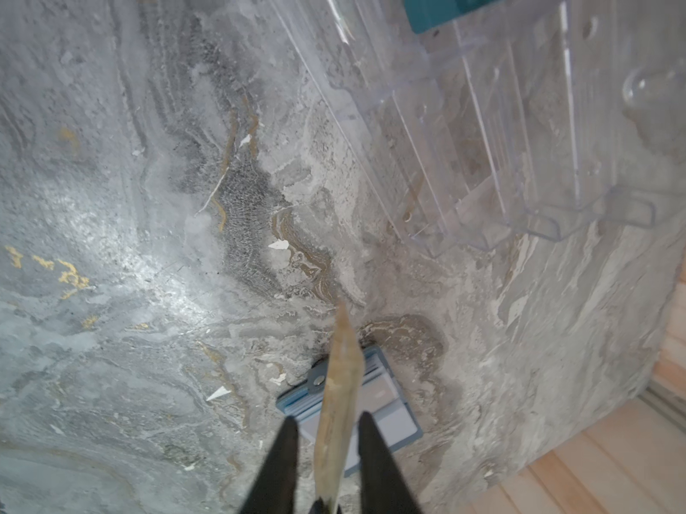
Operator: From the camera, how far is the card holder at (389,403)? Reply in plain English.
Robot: In camera coordinates, the card holder at (389,403) has a depth of 11.2 inches.
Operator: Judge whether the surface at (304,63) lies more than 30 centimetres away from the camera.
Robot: Nope.
